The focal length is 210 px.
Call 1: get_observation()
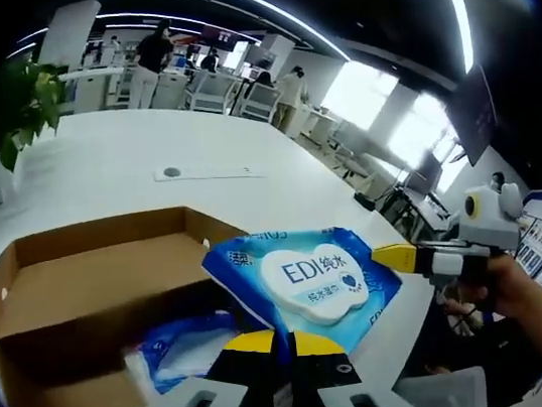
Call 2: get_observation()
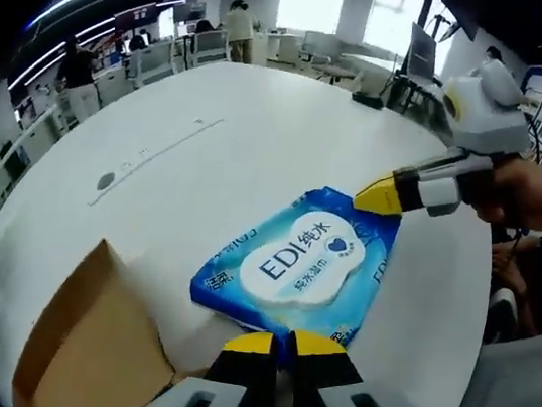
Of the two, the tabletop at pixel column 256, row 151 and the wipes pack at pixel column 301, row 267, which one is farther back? That's the tabletop.
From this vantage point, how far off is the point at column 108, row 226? Its depth is about 23 cm.
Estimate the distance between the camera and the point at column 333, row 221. Maybe 18 cm.
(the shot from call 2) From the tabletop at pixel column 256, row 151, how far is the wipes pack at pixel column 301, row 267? Around 22 cm.
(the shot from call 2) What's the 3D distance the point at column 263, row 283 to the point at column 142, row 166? About 29 cm apart.
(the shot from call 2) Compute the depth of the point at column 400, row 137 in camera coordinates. Around 41 cm.
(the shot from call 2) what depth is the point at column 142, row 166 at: 30 cm or so.
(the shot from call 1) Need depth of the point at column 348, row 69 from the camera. The camera is 419 cm from the point at column 348, row 69.
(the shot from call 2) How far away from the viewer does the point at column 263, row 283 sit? About 14 cm from the camera.
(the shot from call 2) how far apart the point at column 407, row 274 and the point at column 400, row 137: Straight line: 36 cm.
